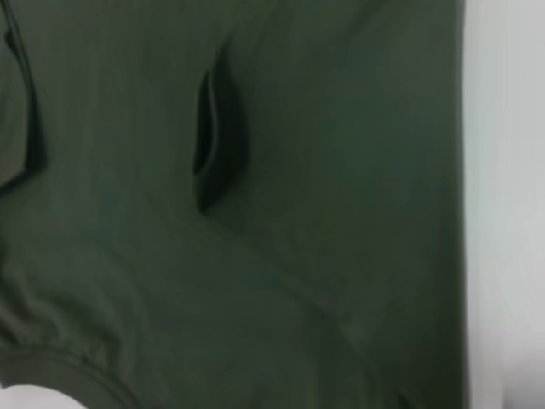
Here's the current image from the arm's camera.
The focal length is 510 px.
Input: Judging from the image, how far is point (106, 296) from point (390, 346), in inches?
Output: approx. 7.7 inches
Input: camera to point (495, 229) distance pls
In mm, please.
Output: approx. 199 millimetres
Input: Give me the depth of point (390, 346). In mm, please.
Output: approx. 220 millimetres
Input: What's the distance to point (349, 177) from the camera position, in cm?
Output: approx. 23.6 centimetres
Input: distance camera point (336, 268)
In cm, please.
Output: approx. 23.7 centimetres
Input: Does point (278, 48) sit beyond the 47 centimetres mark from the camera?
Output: no
